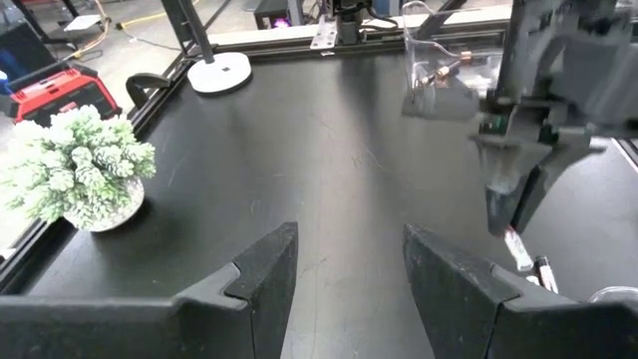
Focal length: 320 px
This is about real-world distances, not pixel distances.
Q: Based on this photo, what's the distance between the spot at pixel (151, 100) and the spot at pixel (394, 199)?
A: Approximately 65 centimeters.
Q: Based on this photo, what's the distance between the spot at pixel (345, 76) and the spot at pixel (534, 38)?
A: Approximately 61 centimeters.
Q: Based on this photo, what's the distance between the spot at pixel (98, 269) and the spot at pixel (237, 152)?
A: Approximately 29 centimeters.
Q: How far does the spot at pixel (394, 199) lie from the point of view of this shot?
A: Depth: 48 centimeters.
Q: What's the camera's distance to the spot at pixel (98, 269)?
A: Roughly 46 centimeters from the viewpoint.
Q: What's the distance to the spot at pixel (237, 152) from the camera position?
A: Roughly 62 centimeters.
